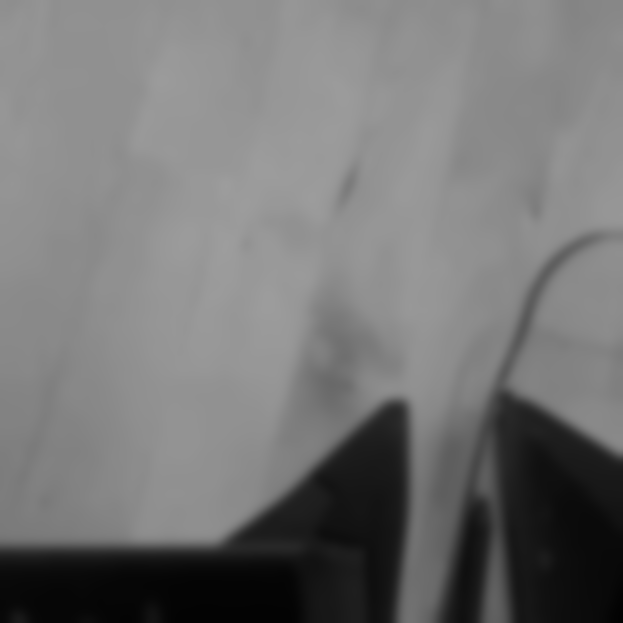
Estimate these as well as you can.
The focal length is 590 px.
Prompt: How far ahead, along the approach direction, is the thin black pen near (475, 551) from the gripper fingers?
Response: 10.6 cm.

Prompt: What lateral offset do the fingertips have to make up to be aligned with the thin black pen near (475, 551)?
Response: Right: 2.2 cm.

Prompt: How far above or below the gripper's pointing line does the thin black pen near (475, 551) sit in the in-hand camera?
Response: Down: 11.8 cm.

